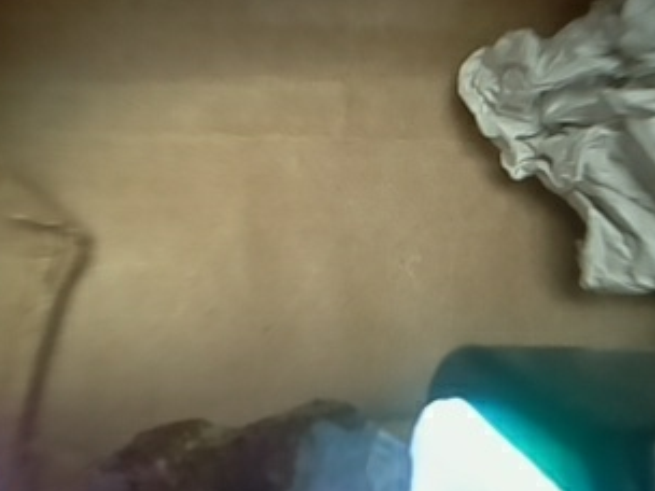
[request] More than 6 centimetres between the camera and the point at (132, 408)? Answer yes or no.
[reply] Yes.
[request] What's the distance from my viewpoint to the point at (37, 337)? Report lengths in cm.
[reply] Measured from the camera, the point at (37, 337) is 12.1 centimetres away.
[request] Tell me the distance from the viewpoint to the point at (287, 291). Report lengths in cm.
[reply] The point at (287, 291) sits 13.2 centimetres from the camera.
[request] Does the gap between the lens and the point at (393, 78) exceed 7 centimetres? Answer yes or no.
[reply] Yes.
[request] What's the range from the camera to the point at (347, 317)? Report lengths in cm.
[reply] The camera sees the point at (347, 317) at a depth of 13.5 centimetres.
